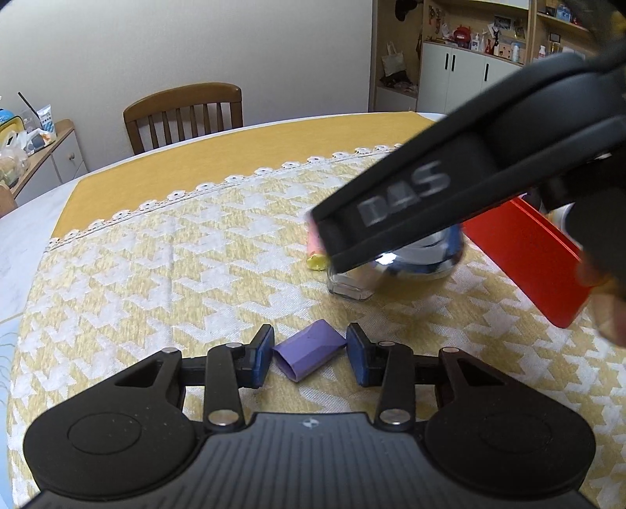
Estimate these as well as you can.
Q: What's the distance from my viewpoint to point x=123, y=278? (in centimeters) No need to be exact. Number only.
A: 21
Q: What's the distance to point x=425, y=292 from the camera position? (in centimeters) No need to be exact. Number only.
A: 20
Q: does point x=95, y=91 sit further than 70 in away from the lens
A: no
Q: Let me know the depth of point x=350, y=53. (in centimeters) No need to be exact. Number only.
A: 107
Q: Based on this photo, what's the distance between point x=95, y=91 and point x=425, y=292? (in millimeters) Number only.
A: 1169
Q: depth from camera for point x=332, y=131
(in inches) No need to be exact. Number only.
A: 17
